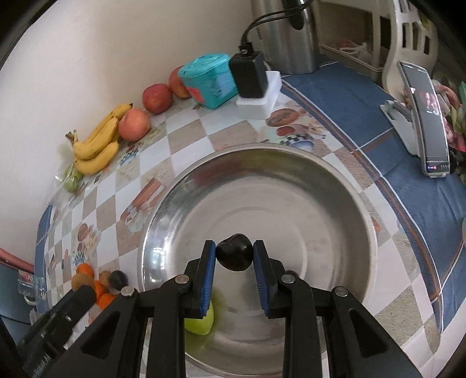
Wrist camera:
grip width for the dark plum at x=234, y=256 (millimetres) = 27
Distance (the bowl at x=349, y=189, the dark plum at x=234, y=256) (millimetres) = 116
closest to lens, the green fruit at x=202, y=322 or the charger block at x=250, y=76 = green fruit
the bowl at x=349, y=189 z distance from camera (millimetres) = 135
